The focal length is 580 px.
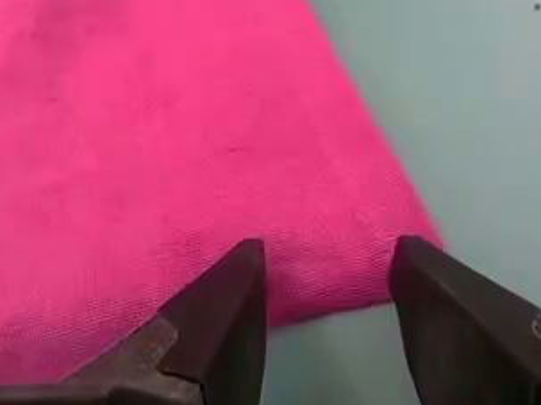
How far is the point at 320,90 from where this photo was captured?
0.145 metres

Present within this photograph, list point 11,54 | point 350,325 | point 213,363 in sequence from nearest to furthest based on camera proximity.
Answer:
point 213,363, point 350,325, point 11,54

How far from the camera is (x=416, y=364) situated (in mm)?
95

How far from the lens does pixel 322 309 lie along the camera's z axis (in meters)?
0.116

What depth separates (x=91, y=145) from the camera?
5.76 inches

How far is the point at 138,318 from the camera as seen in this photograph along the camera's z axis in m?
0.118

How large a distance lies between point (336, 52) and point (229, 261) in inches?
3.41

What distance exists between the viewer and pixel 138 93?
15.4cm

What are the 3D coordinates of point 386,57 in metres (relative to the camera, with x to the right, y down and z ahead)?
(0.031, -0.039, 0.154)

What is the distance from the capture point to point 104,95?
15.6cm

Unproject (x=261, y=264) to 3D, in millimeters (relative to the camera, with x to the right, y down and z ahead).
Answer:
(-1, 10, 98)

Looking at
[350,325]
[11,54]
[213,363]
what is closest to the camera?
[213,363]

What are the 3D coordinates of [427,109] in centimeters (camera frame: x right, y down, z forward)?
(3.9, -2.3, 14.1)

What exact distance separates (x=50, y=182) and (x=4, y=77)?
0.042 m

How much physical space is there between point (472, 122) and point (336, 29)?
5.1 cm

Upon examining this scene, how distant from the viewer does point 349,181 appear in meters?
0.129

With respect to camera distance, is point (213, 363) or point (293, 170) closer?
point (213, 363)

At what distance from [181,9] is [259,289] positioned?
0.110m

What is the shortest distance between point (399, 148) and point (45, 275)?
0.279 feet

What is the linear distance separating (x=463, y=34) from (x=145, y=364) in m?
0.128

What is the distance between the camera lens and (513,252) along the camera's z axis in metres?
0.118

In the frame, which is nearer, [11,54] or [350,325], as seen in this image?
[350,325]
